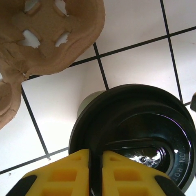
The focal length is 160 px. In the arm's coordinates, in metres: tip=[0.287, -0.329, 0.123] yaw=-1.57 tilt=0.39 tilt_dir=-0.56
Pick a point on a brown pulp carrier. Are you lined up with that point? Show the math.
Brown pulp carrier: pixel (5, 61)
Where the gripper would land: (75, 114)
Offset right in the picture ~ -0.066 m
Offset up in the picture ~ 0.061 m
Picture right, in the arm's axes = (cos(yaw), sin(yaw)) = (cos(-1.57), sin(-1.57)) = (0.001, -1.000)
Picture up, in the arm's axes = (-sin(yaw), cos(yaw)) = (1.000, 0.001)
Move = offset right * picture right + offset up * picture up = -0.066 * (0.001, -1.000) + 0.061 * (1.000, 0.001) = (0.061, 0.066) m
New position = tip + move = (0.287, -0.329) + (0.061, 0.066) = (0.348, -0.263) m
Length of the move = sqrt(0.061**2 + 0.066**2) = 0.090 m
Lined up (within 0.02 m)? 0.090 >= 0.02, so no
